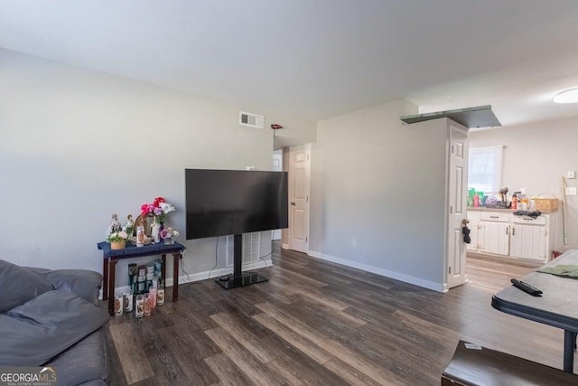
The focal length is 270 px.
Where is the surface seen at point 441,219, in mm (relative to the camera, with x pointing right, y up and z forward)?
(1994, -343, 3570)

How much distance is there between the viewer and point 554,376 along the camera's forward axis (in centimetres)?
115

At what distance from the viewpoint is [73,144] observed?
117 inches

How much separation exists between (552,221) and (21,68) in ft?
25.7

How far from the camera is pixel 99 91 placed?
3.12 meters

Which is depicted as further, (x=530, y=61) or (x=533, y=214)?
(x=533, y=214)

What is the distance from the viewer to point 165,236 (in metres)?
3.23

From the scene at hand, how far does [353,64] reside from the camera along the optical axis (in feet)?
9.41

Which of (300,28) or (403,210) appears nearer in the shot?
(300,28)

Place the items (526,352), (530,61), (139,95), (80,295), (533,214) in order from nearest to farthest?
(80,295)
(526,352)
(530,61)
(139,95)
(533,214)

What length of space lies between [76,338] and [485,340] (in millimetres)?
3072

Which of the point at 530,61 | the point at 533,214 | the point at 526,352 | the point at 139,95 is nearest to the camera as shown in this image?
the point at 526,352

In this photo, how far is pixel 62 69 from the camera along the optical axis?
294cm

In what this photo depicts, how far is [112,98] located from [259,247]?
289cm

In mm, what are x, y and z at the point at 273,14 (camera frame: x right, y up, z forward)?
(-120, 1356, 2066)

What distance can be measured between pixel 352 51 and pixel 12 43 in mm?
3213

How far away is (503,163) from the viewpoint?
550 cm

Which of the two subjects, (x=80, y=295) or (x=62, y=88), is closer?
(x=80, y=295)

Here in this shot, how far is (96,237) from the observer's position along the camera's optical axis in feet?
10.3

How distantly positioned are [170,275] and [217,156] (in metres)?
1.76

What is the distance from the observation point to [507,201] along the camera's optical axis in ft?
17.4

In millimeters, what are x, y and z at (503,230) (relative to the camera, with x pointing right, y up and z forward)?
(3988, -705, 5066)

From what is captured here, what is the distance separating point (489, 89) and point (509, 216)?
8.92 ft
